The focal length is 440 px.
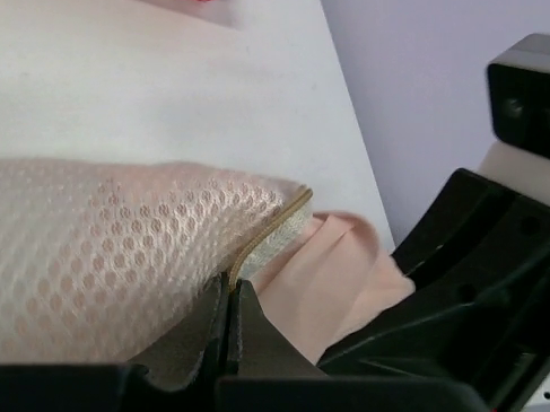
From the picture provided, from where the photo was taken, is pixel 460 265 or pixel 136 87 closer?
pixel 460 265

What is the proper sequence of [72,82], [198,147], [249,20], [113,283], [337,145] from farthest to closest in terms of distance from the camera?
1. [337,145]
2. [249,20]
3. [198,147]
4. [72,82]
5. [113,283]

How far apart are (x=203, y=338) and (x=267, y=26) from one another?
1.806 feet

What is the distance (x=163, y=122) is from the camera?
1.253 ft

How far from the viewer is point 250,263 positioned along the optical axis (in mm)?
153

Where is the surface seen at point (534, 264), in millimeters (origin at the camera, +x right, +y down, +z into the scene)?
(91, 21, 159)

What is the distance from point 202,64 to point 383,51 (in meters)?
0.417

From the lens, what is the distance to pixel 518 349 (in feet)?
0.554

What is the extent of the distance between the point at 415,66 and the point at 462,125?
0.123 meters

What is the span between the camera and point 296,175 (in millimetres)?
542

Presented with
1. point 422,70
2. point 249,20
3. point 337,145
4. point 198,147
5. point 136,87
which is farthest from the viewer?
point 422,70

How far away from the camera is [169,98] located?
39.6cm

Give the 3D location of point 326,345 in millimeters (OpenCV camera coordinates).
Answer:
(18, 50, 155)

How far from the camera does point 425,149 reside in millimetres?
748

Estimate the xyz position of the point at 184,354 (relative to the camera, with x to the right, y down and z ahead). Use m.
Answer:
(-0.017, 0.028, 0.081)

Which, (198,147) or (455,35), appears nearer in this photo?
(198,147)

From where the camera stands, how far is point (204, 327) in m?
0.096

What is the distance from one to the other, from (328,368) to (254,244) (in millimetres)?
51

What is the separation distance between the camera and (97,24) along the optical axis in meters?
0.351

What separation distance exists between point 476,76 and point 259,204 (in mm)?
648

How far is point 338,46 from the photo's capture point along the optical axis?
79.7 centimetres

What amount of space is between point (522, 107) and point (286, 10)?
509mm

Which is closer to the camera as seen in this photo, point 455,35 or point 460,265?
point 460,265
